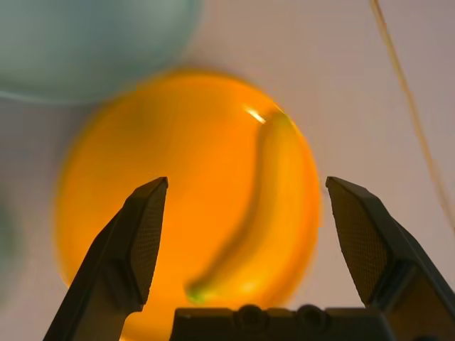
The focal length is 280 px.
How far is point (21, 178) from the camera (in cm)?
16.6
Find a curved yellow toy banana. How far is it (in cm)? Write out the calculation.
Position in the image: (240, 266)
Edges: (230, 296), (301, 140)
Size in the image = √((301 − 230)² + (296 − 140)²) = 171 px
True size ≈ 14.4 cm
Distance from the camera = focal length × true size ÷ size in the image = 280 × 14.4 ÷ 171 = 23.6 cm
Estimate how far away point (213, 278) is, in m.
0.222
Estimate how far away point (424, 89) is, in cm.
34.1
